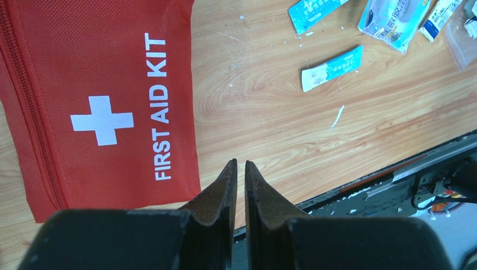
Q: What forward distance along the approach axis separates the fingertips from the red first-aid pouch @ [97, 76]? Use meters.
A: Estimated 0.042 meters.
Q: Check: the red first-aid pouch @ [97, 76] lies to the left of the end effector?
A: yep
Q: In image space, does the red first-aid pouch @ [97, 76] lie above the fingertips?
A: Yep.
